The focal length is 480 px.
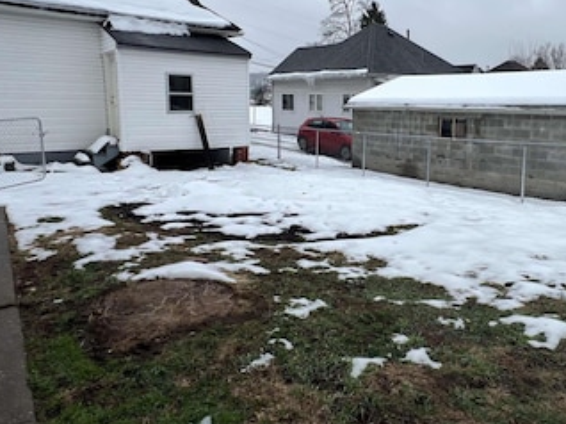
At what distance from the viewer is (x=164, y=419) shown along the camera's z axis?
263 cm

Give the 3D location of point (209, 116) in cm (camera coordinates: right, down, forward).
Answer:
(-189, -263, 1309)

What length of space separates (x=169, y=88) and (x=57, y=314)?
9.29 meters

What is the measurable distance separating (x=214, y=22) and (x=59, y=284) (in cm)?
1045

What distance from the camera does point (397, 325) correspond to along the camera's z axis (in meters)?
3.61

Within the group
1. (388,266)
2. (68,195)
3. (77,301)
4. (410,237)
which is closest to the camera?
(77,301)

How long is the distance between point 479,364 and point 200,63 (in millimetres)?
11218

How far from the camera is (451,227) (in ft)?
21.3

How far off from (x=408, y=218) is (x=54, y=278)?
15.2ft

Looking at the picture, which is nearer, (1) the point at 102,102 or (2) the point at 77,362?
(2) the point at 77,362

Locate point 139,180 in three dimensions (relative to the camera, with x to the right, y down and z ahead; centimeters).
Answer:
(-289, -72, 1047)

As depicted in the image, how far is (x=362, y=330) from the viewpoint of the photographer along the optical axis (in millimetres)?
3544

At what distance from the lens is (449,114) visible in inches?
451

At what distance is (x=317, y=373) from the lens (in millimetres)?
2995

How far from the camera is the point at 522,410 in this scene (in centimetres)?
255

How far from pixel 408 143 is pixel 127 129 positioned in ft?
23.1

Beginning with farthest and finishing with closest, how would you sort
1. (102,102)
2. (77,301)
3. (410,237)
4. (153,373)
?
1. (102,102)
2. (410,237)
3. (77,301)
4. (153,373)

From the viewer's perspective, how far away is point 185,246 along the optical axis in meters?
5.73

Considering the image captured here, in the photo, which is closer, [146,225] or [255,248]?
[255,248]

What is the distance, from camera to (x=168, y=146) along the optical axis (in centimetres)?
1260

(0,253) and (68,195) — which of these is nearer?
(0,253)

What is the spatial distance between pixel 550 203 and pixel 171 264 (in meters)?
7.81

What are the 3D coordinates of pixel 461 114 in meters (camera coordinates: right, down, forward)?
(4.43, -2.41, 11.16)
